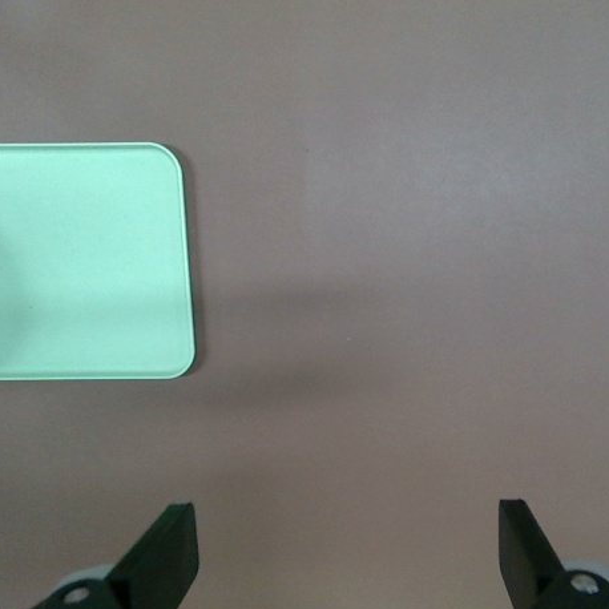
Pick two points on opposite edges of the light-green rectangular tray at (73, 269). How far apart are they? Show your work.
Real size ~ 26.8 cm
Edge pixels: (72, 144), (73, 378)
Size in pixels = sqrt((73 - 72)**2 + (378 - 144)**2) = 234 px
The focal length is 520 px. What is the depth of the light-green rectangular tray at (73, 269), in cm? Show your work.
Distance = focal length * real size / size in pixels = 520 * 26.8 / 234 = 59.6 cm
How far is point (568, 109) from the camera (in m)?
0.56
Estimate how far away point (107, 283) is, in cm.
58.7
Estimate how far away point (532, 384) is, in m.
0.61
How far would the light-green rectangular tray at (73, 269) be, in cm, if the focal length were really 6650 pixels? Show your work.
Distance = focal length * real size / size in pixels = 6650 * 26.8 / 234 = 761.6 cm
